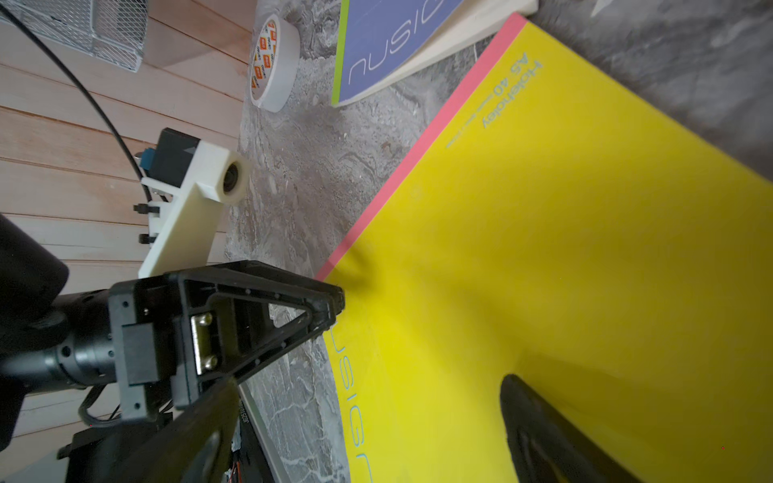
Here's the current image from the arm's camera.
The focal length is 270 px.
Checking alignment with the cover located at (x=543, y=251): does the arm go left or right?
Right.
Looking at the wrist feed, should the fingers be moved up or down to point at the cover located at (x=543, y=251)?
Shift up, then it points at the cover located at (x=543, y=251).
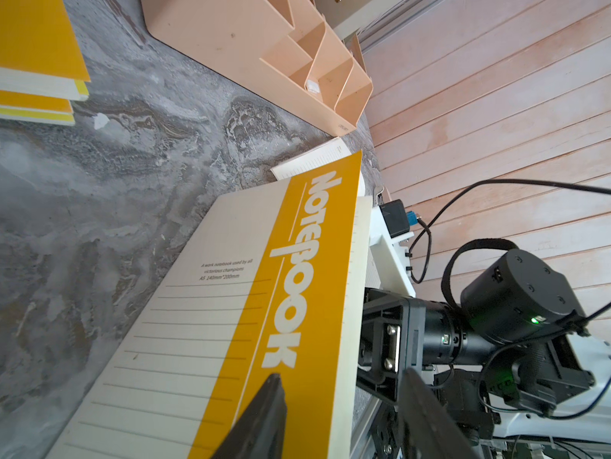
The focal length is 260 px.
Checking alignment with the yellow-striped cover located at (x=299, y=297): does the arm go left or right?
Left.
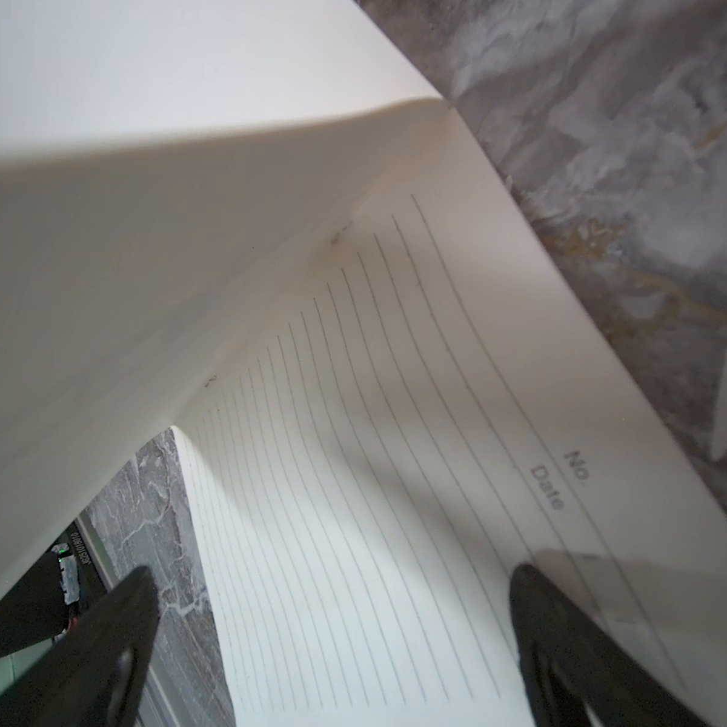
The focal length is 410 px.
Checking alignment with the flat ruled page located at (x=378, y=471): does the arm go left or right?
Right.
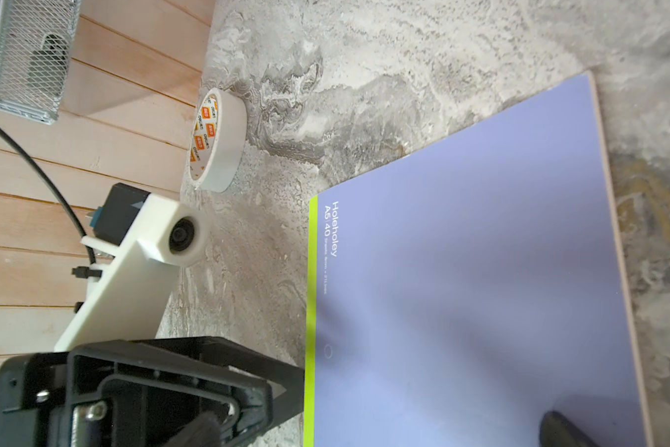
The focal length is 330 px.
Checking alignment with the notebook: does the arm go left or right?
Right.
